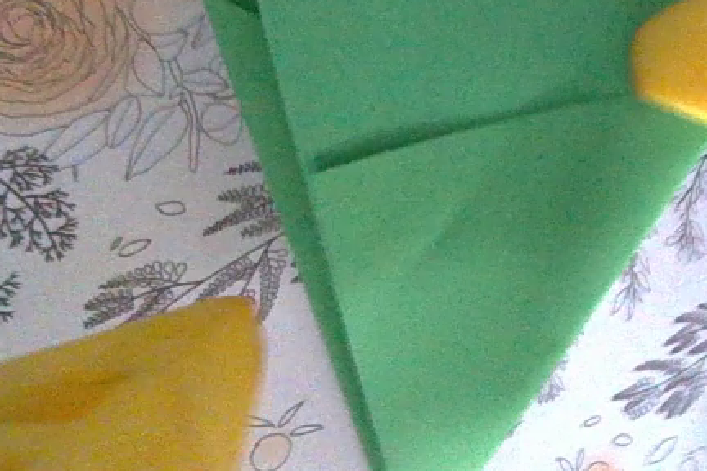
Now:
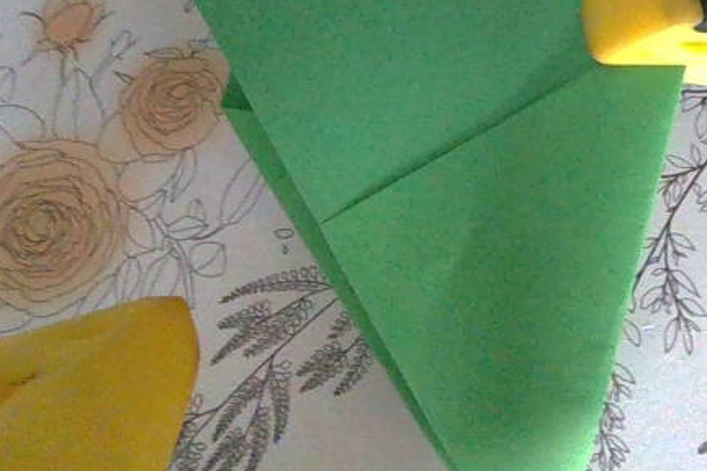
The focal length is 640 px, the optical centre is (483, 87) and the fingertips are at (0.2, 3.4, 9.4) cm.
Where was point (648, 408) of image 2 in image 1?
[588, 356]
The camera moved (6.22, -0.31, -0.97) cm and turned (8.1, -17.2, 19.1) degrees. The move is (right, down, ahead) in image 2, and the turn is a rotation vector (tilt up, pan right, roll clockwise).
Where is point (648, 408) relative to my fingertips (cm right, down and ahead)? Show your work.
Same point in image 1: (588, 356)
Lens distortion: small
With the camera's turn undone = (588, 356) rotated by (-8.1, 17.2, -19.1) degrees = (938, 416)
Parallax in x = 938 - 648 = 290 px
Pixels from centre = 938 - 483 = 455 px
Depth = (focal length * move right - pixels from centre * move ahead) / parallax = (640 * 6.22 - 455 * (-0.97)) / 290 = (3980.8 - (-441.35)) / 290 = 4422.15 / 290 = 15.2 cm
Right of the camera = (x - centre x) * depth / focal length = (648 - 483) * 15.2 / 640 = 3.9 cm
Down from the camera = (y - centre y) * depth / focal length = (408 - 87) * 15.2 / 640 = 7.6 cm
Offset = (right, down, depth) - fingertips = (3.9, 7.6, 15.2) - (0.2, 3.4, 9.4) = (3.7, 4.2, 5.8) cm
If I closed now, would that point be between the fingertips? no
